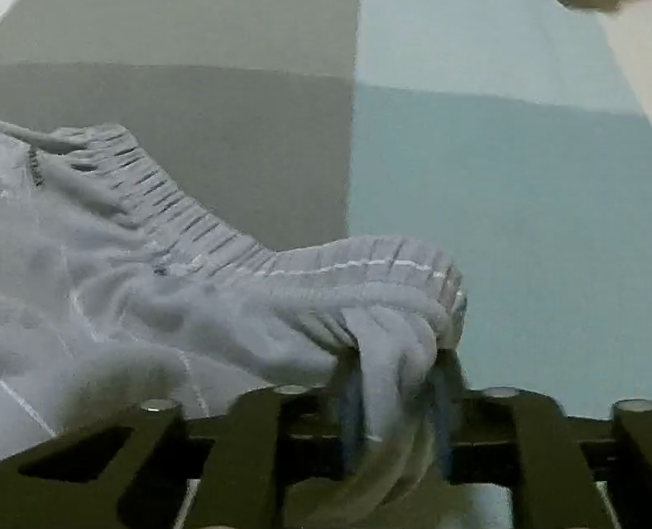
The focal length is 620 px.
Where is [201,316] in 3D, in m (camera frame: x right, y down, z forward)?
(-0.034, 0.014, 0.164)

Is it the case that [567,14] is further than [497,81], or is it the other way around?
[567,14]

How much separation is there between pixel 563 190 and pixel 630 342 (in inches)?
3.38

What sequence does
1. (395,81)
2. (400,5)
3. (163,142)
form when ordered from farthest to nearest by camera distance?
(400,5), (395,81), (163,142)

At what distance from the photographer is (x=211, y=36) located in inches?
13.33

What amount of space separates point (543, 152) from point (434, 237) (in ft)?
0.279

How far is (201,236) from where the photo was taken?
19.8 cm

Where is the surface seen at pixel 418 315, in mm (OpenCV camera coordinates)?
(22, 12, 147)

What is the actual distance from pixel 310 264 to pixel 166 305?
0.138 feet

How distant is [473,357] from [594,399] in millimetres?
51

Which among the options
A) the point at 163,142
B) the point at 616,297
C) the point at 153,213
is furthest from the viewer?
the point at 163,142

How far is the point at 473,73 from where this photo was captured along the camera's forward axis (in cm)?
33.3

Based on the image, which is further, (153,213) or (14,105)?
(14,105)

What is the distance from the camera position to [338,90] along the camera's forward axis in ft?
1.037

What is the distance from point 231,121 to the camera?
11.77 inches

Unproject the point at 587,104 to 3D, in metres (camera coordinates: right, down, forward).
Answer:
(0.150, -0.092, 0.324)

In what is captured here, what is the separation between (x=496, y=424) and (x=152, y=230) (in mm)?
142

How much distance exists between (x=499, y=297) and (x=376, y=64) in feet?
0.513

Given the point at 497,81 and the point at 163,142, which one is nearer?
the point at 163,142

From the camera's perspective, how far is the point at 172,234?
0.654 feet

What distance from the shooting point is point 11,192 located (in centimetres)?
20.2

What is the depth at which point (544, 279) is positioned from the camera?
0.253 m

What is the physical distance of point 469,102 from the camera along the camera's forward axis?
31.7 centimetres
